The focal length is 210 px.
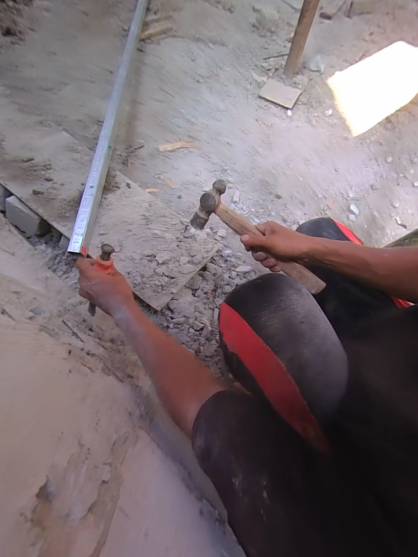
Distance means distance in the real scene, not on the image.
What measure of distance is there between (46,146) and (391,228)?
129.8cm

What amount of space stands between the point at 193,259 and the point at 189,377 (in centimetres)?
38.8

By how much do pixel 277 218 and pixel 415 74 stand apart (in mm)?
1151

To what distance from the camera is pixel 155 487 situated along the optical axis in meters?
0.205

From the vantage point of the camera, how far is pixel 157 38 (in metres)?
1.152

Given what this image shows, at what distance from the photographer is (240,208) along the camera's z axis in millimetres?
837

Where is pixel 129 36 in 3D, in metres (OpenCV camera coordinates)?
(-0.412, -1.248, 1.132)

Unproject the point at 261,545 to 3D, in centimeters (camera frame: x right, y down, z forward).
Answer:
(3.6, 18.1, 14.1)

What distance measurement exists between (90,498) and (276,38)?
1.885 meters

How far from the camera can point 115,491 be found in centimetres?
16.2

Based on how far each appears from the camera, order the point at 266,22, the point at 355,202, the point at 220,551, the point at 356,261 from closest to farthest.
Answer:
the point at 220,551
the point at 356,261
the point at 355,202
the point at 266,22

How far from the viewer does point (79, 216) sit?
60.1 centimetres

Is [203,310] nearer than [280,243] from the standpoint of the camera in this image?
No

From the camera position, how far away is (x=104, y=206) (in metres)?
0.677

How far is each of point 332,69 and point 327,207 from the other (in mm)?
782

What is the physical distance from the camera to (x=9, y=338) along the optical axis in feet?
0.618

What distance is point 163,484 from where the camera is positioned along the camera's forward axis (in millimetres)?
219

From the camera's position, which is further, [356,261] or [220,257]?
[220,257]

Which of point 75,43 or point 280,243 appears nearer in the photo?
point 280,243

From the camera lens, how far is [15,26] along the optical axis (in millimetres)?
1128

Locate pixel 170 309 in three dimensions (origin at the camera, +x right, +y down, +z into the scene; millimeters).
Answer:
(-107, 87, 595)

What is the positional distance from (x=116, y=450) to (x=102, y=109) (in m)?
1.271

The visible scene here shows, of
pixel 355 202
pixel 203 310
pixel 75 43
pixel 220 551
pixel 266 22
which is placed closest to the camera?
pixel 220 551
